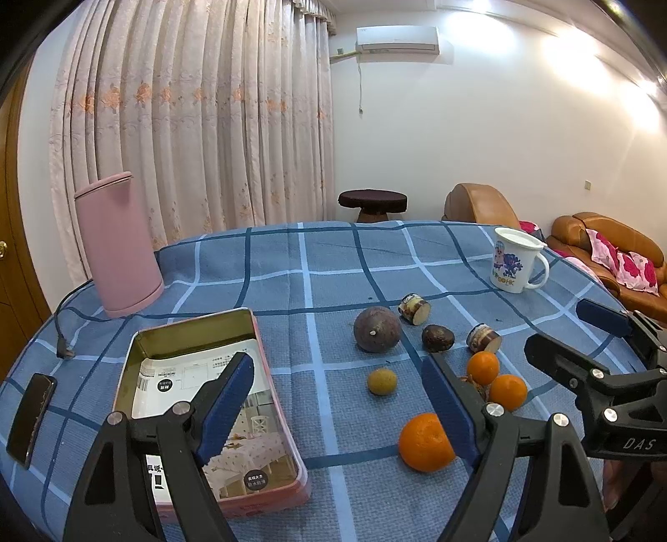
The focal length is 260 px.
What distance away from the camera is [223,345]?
0.903ft

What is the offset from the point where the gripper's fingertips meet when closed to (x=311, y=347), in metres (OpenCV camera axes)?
(-0.027, 0.032, 0.148)

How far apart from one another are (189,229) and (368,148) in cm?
197.0

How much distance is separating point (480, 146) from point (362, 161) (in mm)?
1235

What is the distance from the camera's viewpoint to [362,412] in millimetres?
205

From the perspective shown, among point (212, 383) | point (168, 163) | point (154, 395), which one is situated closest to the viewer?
point (212, 383)

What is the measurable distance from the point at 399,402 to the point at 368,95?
2752 mm

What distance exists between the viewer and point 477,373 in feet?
0.688

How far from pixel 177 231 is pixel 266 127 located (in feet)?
3.085

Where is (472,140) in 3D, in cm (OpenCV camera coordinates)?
(131.2, -141.0, 191.2)

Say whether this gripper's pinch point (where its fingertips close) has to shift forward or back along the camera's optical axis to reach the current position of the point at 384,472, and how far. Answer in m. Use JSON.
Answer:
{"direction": "forward", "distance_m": 0.022}

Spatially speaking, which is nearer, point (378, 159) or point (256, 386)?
point (256, 386)

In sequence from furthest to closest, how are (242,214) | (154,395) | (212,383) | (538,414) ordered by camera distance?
1. (242,214)
2. (154,395)
3. (538,414)
4. (212,383)

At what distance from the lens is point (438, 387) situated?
94 mm

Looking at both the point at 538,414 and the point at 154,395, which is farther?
the point at 154,395

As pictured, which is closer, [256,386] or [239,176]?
[256,386]

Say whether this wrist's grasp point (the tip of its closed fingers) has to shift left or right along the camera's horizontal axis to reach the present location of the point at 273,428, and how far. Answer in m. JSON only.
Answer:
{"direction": "left", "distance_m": 0.052}

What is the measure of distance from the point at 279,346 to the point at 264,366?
8.8 cm

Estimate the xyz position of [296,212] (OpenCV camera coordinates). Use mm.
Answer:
(-334, -640, 2098)

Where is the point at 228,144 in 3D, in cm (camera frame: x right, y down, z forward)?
(-60.1, -80.1, 118.4)

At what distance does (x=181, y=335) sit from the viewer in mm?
249

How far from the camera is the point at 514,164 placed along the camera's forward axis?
1.836 meters

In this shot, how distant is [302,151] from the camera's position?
77.61 inches

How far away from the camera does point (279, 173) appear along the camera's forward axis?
67.22 inches

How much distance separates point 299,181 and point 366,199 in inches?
23.27

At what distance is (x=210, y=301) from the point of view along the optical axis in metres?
0.365

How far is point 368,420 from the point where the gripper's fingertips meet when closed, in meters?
0.107
